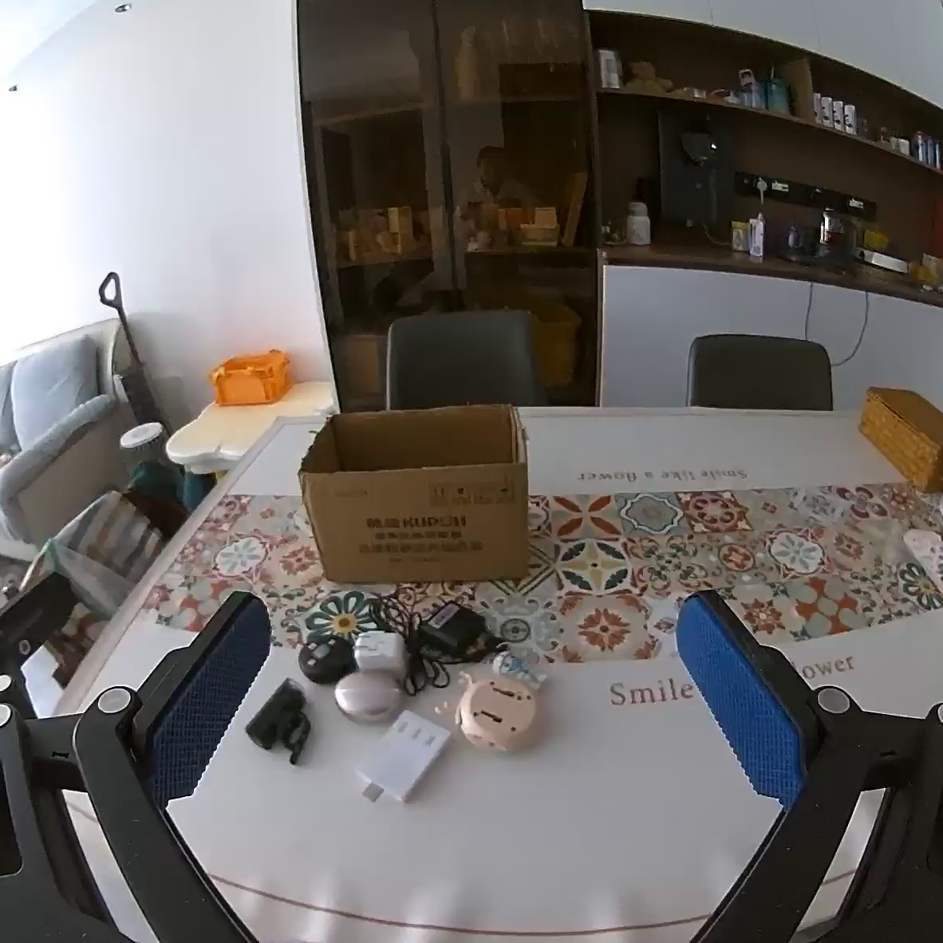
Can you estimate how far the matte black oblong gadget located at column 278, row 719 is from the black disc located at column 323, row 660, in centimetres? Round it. My estimate is 8 centimetres.
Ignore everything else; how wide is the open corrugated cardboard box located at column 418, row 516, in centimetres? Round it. 23 centimetres or so.
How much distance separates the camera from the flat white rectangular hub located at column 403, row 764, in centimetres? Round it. Depth: 34 centimetres.
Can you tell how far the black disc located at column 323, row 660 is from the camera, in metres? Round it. About 0.42 metres.
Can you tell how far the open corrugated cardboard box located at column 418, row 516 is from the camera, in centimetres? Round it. Roughly 49 centimetres.
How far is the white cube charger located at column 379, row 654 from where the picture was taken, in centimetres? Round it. That's 41 centimetres.
